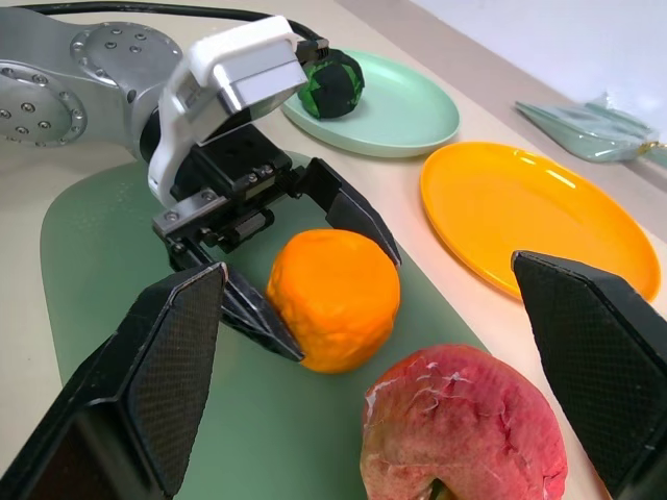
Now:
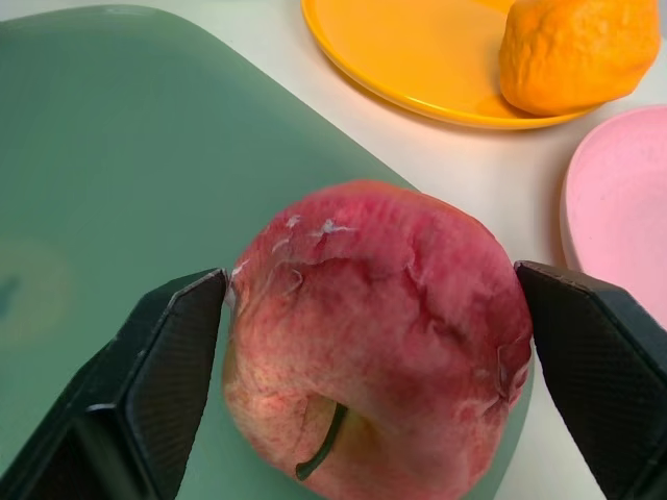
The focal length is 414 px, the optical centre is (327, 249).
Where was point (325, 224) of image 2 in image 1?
[454, 374]
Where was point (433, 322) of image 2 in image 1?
[511, 450]
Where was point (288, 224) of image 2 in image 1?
[428, 366]
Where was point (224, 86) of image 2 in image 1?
hidden
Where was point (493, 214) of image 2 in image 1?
[539, 385]
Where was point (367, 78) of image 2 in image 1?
[457, 252]
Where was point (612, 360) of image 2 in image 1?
on the gripper
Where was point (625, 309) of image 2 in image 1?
on the gripper
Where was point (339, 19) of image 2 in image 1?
[441, 199]
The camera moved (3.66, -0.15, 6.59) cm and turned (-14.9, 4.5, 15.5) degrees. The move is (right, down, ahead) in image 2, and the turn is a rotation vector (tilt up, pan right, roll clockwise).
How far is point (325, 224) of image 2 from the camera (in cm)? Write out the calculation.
Match in image 1: (454, 374)
Lens distortion: small
With the camera's turn undone = (454, 374) rotated by (14.9, -4.5, -15.5) degrees = (429, 231)
Shift in x = 429 - 325 = 104 px
Pixels from centre = 429 - 327 = 102 px
Depth = (focal length * move right - pixels from centre * move ahead) / shift = (414 * 3.66 - 102 * 6.59) / 104 = (1515.24 - 672.18) / 104 = 843.06 / 104 = 8.1 cm
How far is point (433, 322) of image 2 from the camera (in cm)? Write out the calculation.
Match in image 1: (511, 450)
Lens distortion: small
With the camera's turn undone = (511, 450) rotated by (14.9, -4.5, -15.5) degrees = (491, 281)
Shift in x = 491 - 433 = 58 px
Pixels from centre = 491 - 327 = 164 px
Depth = (focal length * move right - pixels from centre * move ahead) / shift = (414 * 3.66 - 164 * 6.59) / 58 = (1515.24 - 1080.76) / 58 = 434.48 / 58 = 7.5 cm
